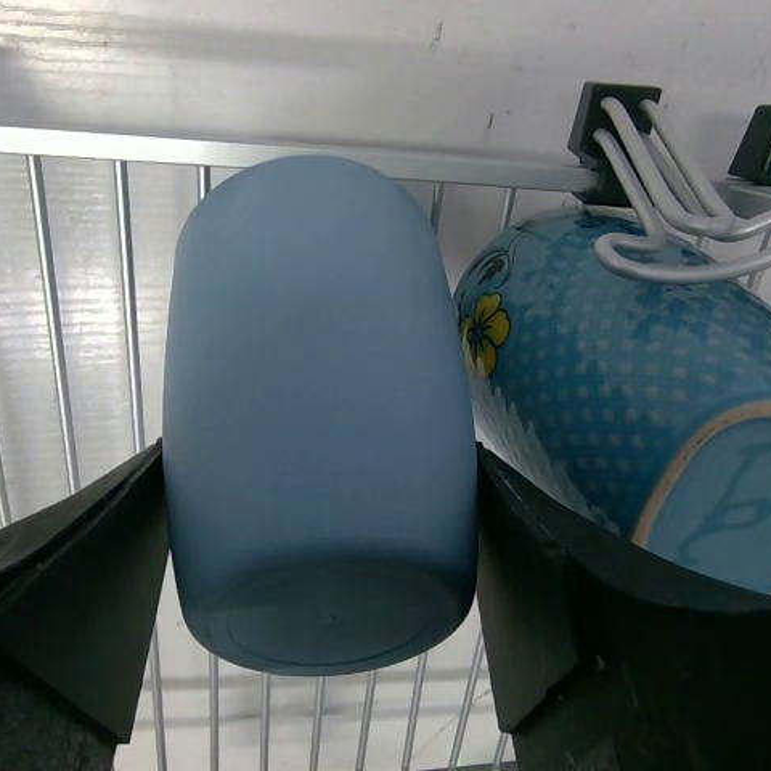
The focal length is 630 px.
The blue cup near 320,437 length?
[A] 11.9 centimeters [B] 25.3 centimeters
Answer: [A] 11.9 centimeters
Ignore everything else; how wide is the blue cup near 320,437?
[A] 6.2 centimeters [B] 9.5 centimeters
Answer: [A] 6.2 centimeters
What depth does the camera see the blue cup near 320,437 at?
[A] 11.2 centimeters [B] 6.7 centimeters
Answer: [A] 11.2 centimeters
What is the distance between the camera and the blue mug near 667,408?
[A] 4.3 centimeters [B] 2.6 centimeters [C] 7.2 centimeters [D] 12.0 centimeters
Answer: [D] 12.0 centimeters
